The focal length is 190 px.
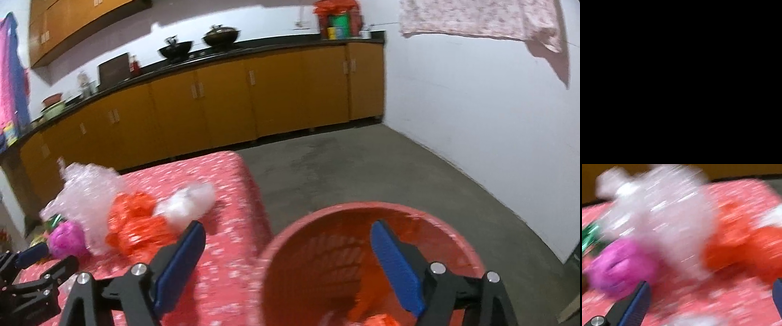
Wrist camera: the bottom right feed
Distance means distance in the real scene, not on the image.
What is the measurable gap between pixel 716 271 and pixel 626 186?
0.167 meters

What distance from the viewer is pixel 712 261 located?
225mm

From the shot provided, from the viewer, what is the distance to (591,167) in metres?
1.443

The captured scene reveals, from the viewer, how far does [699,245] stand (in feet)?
0.721

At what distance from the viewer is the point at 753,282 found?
228 mm

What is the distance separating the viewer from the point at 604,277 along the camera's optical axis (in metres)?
0.195

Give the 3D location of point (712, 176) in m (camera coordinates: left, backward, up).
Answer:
(-0.261, -1.597, 0.610)

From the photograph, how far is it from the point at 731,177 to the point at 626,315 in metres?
1.753

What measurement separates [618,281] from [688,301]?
0.086 m

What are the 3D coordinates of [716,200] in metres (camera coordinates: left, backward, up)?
(-0.075, -0.409, 0.098)

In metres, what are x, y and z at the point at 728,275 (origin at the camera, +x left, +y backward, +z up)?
(-0.061, -0.247, -0.041)

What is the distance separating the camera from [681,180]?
199mm

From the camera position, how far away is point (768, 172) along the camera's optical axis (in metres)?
1.579

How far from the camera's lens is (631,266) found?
21.1 centimetres

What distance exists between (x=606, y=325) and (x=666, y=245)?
137 millimetres

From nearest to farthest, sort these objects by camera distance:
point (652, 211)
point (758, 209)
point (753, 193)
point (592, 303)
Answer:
point (652, 211), point (592, 303), point (758, 209), point (753, 193)

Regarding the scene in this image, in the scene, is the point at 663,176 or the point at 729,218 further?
the point at 729,218

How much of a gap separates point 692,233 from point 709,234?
1.04 inches

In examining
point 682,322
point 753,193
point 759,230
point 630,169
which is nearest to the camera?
point 682,322

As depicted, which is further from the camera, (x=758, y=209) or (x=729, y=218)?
(x=758, y=209)

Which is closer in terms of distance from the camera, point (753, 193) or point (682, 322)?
point (682, 322)

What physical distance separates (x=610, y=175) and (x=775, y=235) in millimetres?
249

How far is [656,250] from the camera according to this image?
0.220 meters
